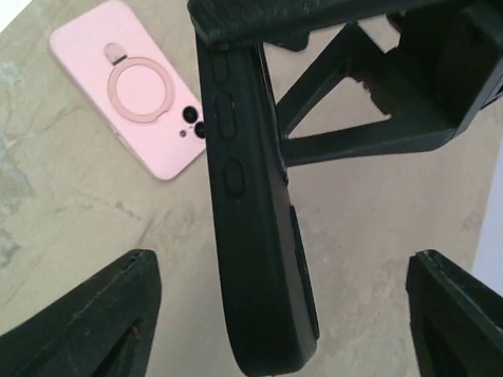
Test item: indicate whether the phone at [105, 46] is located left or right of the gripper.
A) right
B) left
B

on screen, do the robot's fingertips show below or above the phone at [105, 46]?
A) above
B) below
B

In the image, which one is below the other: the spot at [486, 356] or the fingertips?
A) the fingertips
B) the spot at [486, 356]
B

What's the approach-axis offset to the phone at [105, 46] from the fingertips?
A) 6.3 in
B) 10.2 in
B

